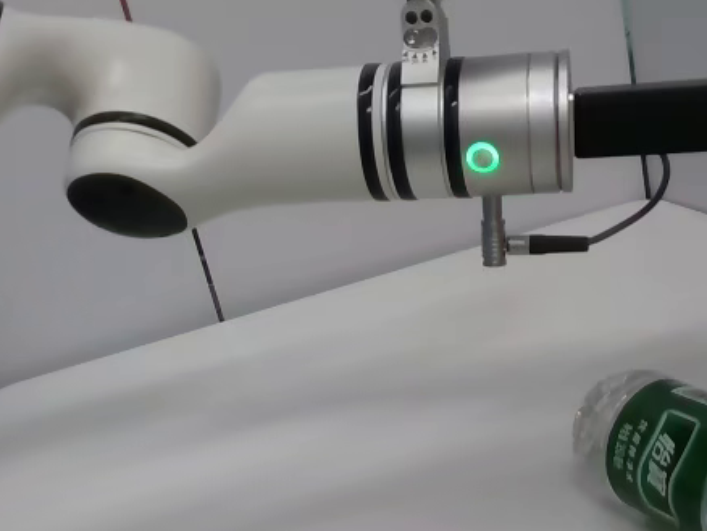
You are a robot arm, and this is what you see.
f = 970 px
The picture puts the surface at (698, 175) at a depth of eight hundred seventeen millimetres.
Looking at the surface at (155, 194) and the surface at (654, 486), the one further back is the surface at (155, 194).
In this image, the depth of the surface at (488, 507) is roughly four hundred sixty-six millimetres.
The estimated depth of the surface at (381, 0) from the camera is eight hundred fourteen millimetres.
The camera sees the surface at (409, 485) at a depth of five hundred four millimetres.
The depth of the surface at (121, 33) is four hundred seventy-eight millimetres.
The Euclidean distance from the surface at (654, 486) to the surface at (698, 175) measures five hundred millimetres.
